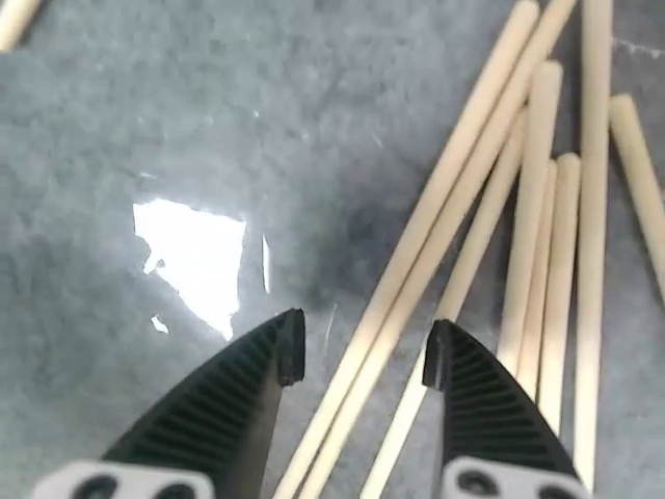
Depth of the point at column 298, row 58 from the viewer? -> It's 103 mm away.
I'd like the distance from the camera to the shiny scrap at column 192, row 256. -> 120 mm, roughly.
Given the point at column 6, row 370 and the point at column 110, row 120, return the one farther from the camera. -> I think the point at column 6, row 370.
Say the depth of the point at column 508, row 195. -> 111 mm or so.
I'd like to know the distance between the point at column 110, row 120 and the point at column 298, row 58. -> Estimated: 47 mm.
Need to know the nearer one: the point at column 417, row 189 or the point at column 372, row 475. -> That's the point at column 417, row 189.
